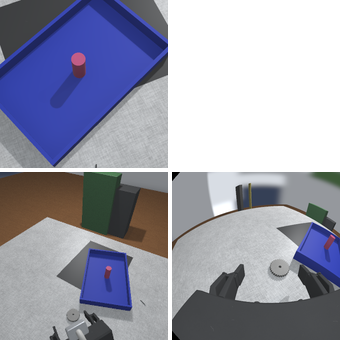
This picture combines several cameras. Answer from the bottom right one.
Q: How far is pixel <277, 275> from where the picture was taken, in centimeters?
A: about 15.9 centimeters
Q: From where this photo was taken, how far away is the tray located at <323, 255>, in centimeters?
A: about 18.7 centimeters
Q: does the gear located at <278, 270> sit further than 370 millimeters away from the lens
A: no
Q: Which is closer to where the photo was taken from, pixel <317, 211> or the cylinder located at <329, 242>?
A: the cylinder located at <329, 242>
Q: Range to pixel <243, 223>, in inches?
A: about 14.1 inches
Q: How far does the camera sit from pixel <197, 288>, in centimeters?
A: about 15.2 centimeters
